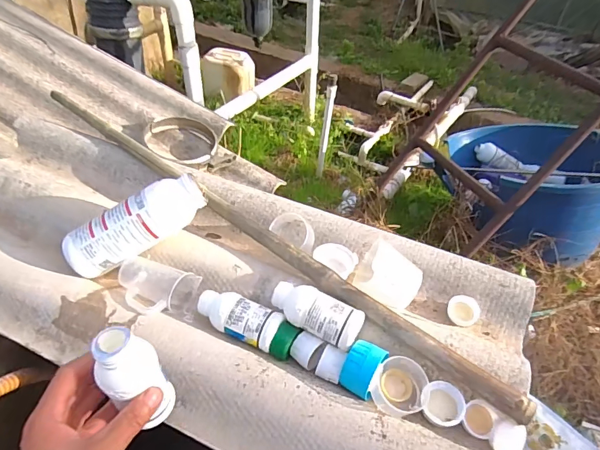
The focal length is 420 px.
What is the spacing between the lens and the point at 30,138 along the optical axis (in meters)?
0.744

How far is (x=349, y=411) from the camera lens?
42.0cm

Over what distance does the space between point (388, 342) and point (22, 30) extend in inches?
60.78

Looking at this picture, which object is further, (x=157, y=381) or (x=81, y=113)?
(x=81, y=113)

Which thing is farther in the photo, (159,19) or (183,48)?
(159,19)

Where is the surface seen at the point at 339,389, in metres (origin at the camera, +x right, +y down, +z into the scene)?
(0.041, 0.175, 0.448)

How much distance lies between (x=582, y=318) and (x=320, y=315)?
1.379 m

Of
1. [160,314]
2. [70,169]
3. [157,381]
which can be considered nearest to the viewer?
[157,381]

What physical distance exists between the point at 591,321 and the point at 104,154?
1584 mm

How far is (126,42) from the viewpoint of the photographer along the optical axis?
152.8 centimetres

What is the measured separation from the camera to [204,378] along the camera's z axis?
44.0cm

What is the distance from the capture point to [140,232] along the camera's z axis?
0.523 m

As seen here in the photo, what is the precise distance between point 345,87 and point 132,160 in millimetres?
2146

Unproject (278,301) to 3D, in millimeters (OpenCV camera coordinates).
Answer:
(-25, 87, 482)

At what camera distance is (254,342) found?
48.0 cm

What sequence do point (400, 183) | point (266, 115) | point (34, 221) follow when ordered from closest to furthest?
point (34, 221)
point (400, 183)
point (266, 115)

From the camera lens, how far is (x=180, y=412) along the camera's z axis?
0.437m

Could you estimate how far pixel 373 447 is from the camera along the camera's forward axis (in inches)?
15.55

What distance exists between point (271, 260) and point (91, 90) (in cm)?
101.6

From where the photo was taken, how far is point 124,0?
145.5 cm

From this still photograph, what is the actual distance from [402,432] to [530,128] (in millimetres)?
1633

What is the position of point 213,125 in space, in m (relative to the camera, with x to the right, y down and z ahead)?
(-0.262, -0.304, 1.283)

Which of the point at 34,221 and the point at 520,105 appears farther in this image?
the point at 520,105
